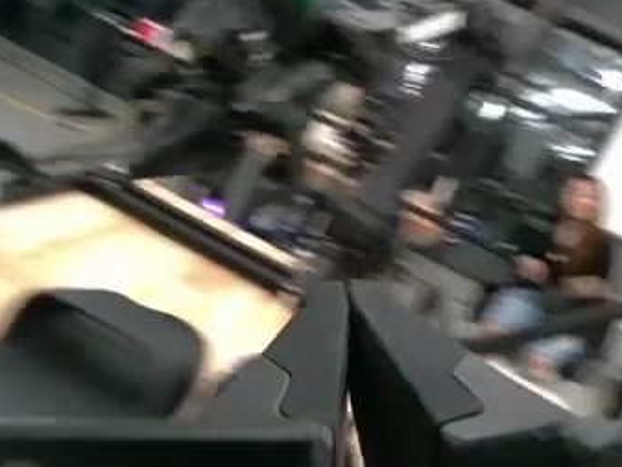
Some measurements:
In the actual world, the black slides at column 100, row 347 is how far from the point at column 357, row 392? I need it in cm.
26.7cm.
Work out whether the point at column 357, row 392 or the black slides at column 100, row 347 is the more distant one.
The black slides at column 100, row 347.
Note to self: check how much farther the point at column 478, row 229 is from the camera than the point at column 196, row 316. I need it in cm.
189.8cm.
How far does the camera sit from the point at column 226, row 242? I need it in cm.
84.1cm.
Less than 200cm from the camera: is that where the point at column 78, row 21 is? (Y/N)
N.
